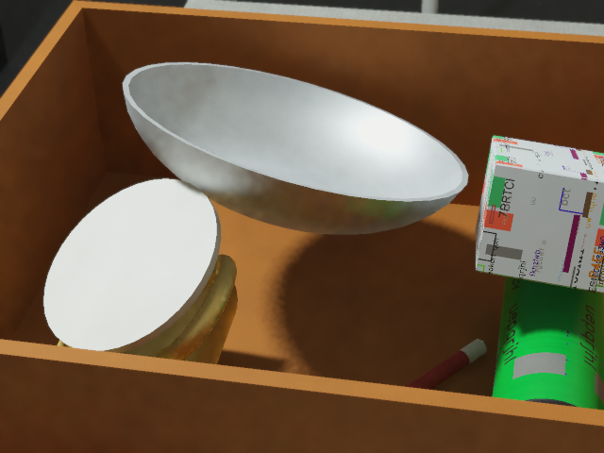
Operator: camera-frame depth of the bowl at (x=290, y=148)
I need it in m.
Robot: ~0.703 m
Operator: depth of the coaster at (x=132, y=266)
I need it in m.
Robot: ~0.578 m
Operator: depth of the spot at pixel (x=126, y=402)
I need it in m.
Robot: ~0.506 m
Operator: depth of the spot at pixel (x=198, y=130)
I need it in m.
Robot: ~0.680 m
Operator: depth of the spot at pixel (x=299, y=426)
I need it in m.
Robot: ~0.494 m
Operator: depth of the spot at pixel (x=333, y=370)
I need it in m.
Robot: ~0.659 m
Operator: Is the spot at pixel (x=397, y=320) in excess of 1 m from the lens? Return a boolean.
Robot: false
